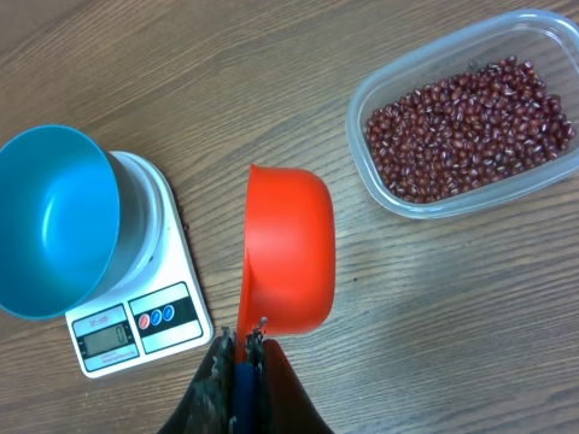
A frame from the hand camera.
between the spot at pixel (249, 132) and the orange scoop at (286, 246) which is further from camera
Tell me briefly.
Looks like the spot at pixel (249, 132).
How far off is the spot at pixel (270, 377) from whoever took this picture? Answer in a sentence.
The depth is 0.071 m.
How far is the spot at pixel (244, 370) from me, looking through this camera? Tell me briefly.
Around 0.074 m.
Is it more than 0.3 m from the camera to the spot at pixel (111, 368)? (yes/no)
Yes
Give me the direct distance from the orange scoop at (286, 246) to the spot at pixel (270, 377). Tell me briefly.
Roughly 0.043 m.
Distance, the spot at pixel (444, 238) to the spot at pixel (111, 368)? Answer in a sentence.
It's about 0.339 m.
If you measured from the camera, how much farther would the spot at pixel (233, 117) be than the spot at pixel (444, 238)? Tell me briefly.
0.059 m behind.
